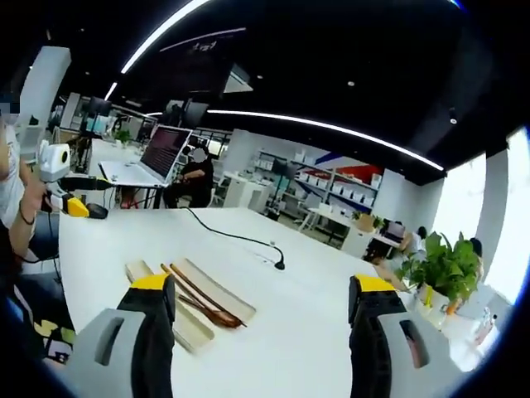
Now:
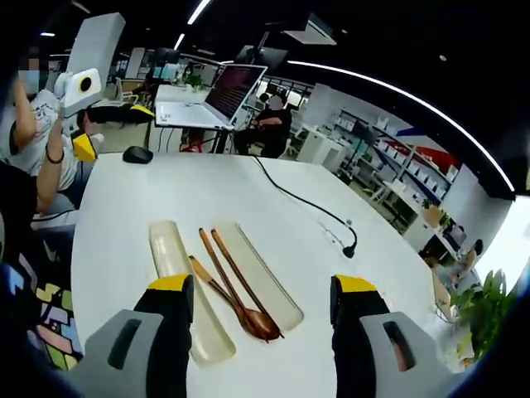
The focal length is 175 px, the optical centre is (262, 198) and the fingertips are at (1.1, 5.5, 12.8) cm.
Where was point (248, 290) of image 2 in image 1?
[208, 299]
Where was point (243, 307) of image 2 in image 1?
[209, 309]
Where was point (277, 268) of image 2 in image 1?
[226, 283]
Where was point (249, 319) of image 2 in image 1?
[216, 315]
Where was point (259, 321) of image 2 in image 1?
[224, 316]
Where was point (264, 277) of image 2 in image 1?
[218, 290]
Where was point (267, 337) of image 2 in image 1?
[235, 325]
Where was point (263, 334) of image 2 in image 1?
[231, 324]
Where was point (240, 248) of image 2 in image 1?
[194, 274]
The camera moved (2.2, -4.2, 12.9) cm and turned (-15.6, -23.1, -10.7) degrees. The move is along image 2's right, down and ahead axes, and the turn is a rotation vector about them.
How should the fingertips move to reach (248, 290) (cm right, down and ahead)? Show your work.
Same point in image 1: (208, 299)
Lens distortion: too large to triangulate
Estimated depth ≈ 25.2 cm
Right of the camera ≈ -2.3 cm
Down from the camera ≈ 14.7 cm
From the fingertips = (right, down, depth) - fingertips = (-2.3, 14.7, 25.2) - (1.1, 5.5, 12.8) = (-3.4, 9.2, 12.4) cm
If I closed now, would that point be between the fingertips? no
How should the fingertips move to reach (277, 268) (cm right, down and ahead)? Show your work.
Same point in image 1: (226, 283)
Lens distortion: too large to triangulate
Estimated depth ≈ 31.5 cm
Right of the camera ≈ 2.9 cm
Down from the camera ≈ 13.3 cm
From the fingertips = (right, down, depth) - fingertips = (2.9, 13.3, 31.5) - (1.1, 5.5, 12.8) = (1.8, 7.8, 18.7) cm
If I closed now, would that point be between the fingertips? no
